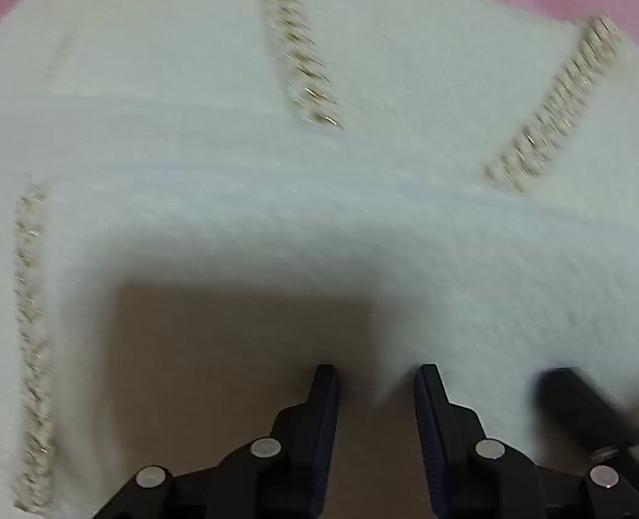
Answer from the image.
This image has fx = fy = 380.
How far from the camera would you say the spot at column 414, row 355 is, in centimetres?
approx. 12.7 cm

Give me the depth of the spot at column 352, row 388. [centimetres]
approx. 12.5 cm

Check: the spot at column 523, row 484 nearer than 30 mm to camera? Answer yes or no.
no

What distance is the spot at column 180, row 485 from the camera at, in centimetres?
approx. 6.2 cm

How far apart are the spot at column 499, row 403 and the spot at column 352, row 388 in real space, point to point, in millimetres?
approx. 60 mm

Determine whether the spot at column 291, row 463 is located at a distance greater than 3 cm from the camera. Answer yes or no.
yes

